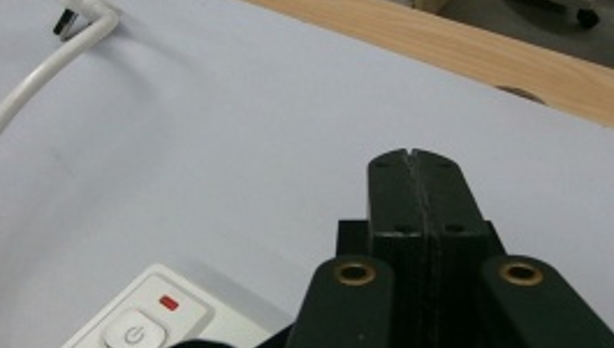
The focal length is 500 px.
How far does point (478, 298) sit from the small red light at (165, 305) in cm? Leave out the unit.

12.1

Judging from the image, how far is point (605, 168) from point (357, 300) in cm? Leave out the unit.

22.2

Depth to point (10, 265), please. In cm, please. Leave out the unit.

21.4

For my depth test, please say which of the small red light at (165, 305) and point (478, 298) is the farther object.

small red light at (165, 305)

Does point (133, 156) or point (571, 265) sit farther from the camera?

point (133, 156)

For this image, determine the depth of point (242, 168). In cm, please. Leave out the unit.

24.7

Using depth, how far is point (242, 168) from point (133, 156) in cm? Leave out the unit.

5.4

What is the distance between the camera and point (357, 300) in cm? Leave out the unit.

6.7

